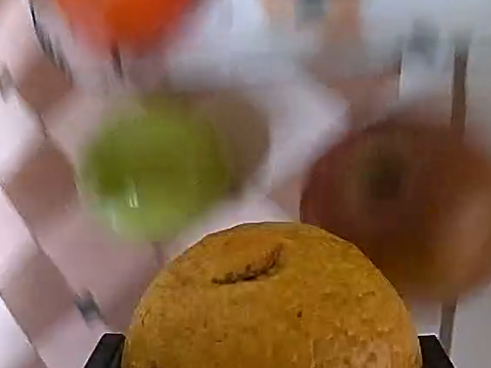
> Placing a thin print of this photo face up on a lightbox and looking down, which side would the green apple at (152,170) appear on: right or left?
left
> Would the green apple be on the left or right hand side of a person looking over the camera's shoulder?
left
